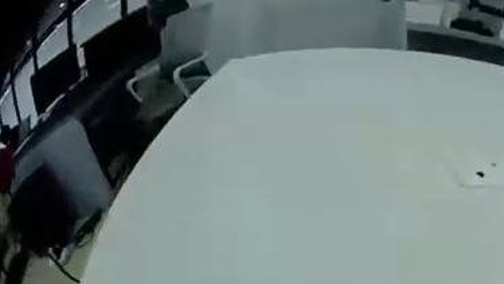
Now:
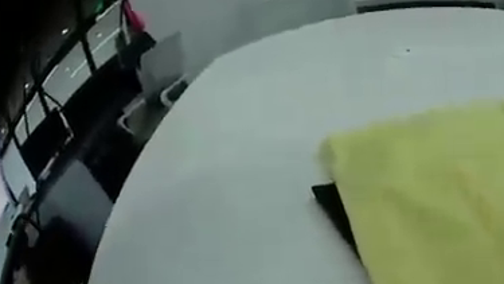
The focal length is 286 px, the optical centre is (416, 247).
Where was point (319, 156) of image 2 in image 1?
out of view
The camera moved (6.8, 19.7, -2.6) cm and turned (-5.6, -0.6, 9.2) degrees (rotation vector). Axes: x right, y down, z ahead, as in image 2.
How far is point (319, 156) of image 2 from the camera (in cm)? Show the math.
In image 1: out of view, so can't triangulate
Depth ≈ 22.0 cm
